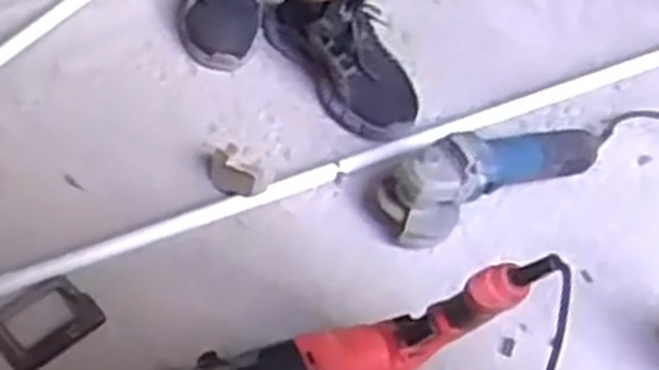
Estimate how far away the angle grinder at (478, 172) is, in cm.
112.2
